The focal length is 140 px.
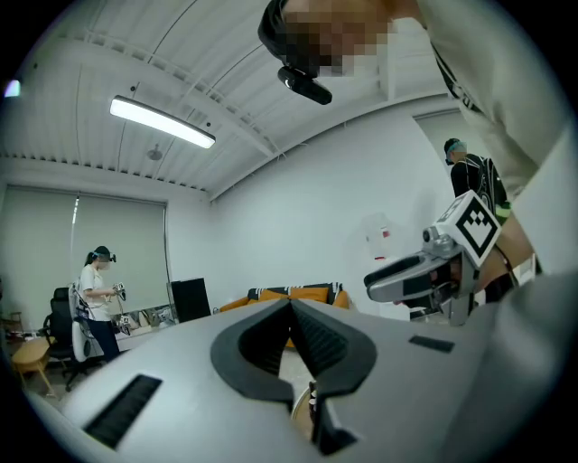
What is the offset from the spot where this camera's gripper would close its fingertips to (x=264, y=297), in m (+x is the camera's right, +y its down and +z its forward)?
(-0.391, 0.966, 1.888)

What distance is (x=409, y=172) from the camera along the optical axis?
4.214ft

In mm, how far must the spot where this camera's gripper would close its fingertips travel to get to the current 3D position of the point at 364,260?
1741

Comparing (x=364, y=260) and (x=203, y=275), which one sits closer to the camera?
(x=364, y=260)

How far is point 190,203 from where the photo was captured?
263.9cm

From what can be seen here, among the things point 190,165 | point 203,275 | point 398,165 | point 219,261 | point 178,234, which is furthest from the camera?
point 219,261

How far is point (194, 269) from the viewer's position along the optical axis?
7.921ft

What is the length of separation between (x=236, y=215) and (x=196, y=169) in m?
1.201

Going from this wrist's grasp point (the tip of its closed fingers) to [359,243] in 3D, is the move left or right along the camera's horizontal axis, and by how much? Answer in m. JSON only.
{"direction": "right", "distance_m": 0.881}

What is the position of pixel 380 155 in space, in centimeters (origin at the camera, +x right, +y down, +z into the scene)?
(121.3, -101.5, 145.9)

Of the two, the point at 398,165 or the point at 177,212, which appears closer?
the point at 398,165

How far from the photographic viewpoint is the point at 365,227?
4.446ft

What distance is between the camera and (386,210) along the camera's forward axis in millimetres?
1441

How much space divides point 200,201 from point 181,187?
519 millimetres

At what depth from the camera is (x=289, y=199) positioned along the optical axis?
2.104 meters

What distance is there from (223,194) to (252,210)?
43.17 inches

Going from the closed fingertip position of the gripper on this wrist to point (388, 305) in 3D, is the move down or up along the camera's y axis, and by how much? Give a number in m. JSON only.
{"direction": "down", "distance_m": 0.692}

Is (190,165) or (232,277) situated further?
(232,277)

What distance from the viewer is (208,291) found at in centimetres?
249.7

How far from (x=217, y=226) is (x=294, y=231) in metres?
2.067

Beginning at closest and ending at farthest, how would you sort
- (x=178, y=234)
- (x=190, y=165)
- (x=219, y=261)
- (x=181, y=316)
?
(x=181, y=316) < (x=190, y=165) < (x=178, y=234) < (x=219, y=261)

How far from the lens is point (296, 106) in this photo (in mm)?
1452

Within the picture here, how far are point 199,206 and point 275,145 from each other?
2.233m

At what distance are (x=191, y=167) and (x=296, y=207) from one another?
6.796 feet

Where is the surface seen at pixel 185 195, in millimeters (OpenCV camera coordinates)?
(-2286, -804, 2557)

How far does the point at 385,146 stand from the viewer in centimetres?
142.4

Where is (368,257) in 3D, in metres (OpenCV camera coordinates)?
(0.976, 0.312, 1.527)
